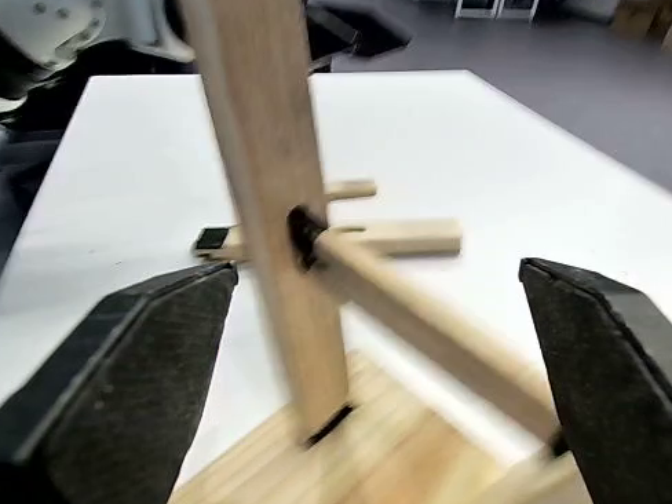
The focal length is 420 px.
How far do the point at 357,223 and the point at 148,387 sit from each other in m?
0.384

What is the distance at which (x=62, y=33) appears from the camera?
27.5cm

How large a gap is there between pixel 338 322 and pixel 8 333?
0.887 ft

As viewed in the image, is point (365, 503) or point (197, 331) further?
point (365, 503)

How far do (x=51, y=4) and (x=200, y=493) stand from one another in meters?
0.304

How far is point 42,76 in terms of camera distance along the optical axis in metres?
0.296

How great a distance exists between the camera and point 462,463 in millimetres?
249

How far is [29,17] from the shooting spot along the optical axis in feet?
0.877

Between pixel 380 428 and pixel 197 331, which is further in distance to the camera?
pixel 380 428

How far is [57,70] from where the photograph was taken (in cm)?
29.9

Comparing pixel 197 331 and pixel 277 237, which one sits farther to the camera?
pixel 277 237

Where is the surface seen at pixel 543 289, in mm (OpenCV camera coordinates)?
(44, 8, 87)

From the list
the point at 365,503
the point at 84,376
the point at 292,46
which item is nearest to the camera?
the point at 84,376

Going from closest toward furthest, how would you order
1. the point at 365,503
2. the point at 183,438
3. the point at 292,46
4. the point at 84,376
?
the point at 84,376 → the point at 183,438 → the point at 292,46 → the point at 365,503

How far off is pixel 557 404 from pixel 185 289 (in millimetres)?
77

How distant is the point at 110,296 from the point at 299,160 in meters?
0.109

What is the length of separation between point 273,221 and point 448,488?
18.6 cm

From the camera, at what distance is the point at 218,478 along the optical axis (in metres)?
0.245

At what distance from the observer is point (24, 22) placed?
0.881 ft

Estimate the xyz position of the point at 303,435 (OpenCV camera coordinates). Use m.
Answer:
(-0.019, 0.111, 0.255)

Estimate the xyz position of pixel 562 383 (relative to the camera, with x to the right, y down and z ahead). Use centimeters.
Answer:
(4.4, 2.5, 7.9)

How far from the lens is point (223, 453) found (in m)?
0.256

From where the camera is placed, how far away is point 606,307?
0.064 metres
